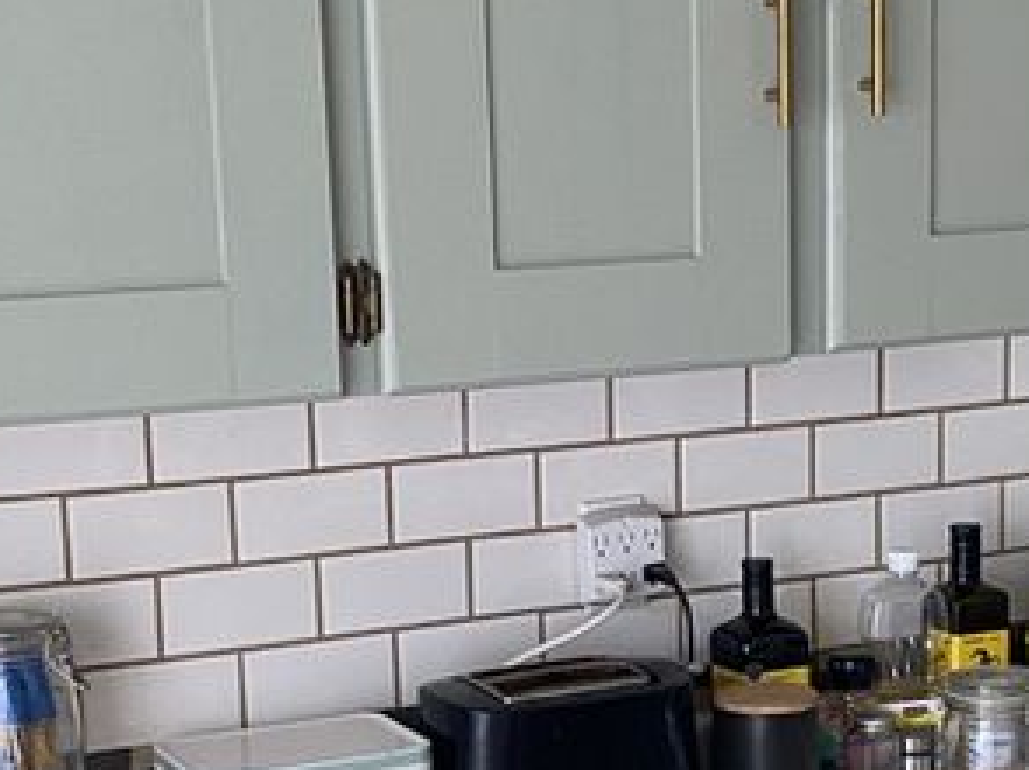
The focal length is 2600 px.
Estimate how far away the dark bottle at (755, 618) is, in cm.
265.4
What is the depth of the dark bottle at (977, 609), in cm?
278.9
